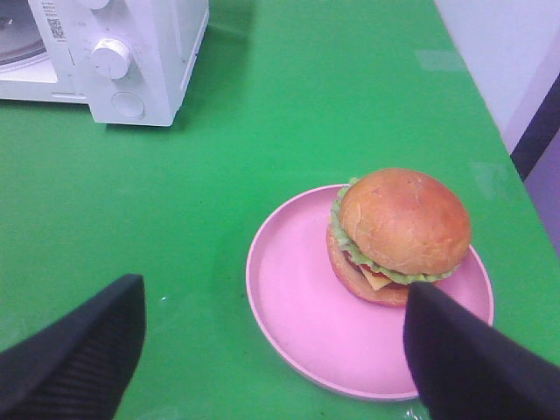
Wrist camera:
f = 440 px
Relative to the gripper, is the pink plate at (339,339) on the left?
no
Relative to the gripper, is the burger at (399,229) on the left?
no
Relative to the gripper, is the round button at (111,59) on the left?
yes
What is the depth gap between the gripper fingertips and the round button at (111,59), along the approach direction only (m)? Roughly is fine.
About 0.35 m, forward only.
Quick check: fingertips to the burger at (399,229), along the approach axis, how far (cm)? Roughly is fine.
Something like 19 cm.
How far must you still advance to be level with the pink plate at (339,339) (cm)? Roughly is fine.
The pink plate at (339,339) is 19 cm ahead.
